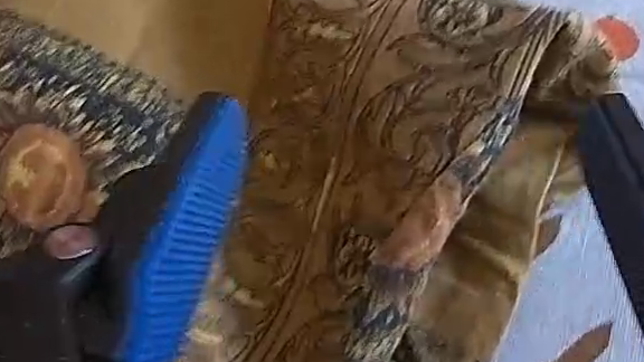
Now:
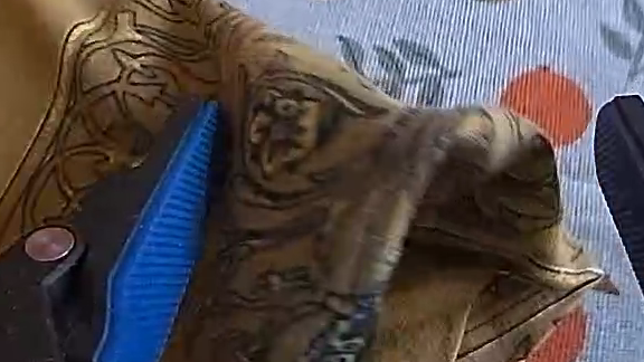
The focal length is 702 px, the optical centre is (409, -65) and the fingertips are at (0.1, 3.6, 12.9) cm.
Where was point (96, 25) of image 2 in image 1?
out of view
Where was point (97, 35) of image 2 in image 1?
out of view
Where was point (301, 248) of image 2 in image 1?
[480, 74]
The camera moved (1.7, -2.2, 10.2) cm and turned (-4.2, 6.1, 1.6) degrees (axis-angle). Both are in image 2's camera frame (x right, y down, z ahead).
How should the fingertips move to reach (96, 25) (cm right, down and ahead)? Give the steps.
Same point in image 1: out of view, so can't triangulate
Depth by eye: about 14.6 cm
Right of the camera: about -7.0 cm
Down from the camera: about 2.0 cm
Offset = (right, down, depth) - fingertips = (-7.0, 2.0, 14.6) - (0.1, 3.6, 12.9) = (-7.1, -1.6, 1.7) cm
Between the fingers? no
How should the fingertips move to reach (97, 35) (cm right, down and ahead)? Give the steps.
Same point in image 1: out of view, so can't triangulate
Depth by eye: about 14.4 cm
Right of the camera: about -6.9 cm
Down from the camera: about 2.2 cm
Offset = (right, down, depth) - fingertips = (-6.9, 2.2, 14.4) - (0.1, 3.6, 12.9) = (-7.0, -1.4, 1.5) cm
Between the fingers? no
